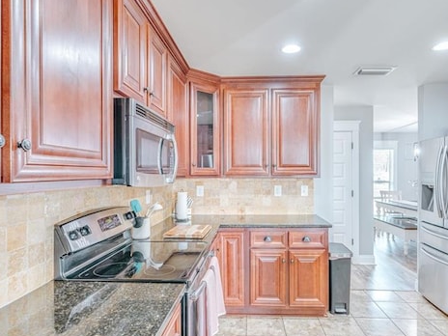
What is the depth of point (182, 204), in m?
2.967
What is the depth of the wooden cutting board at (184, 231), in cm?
229.3
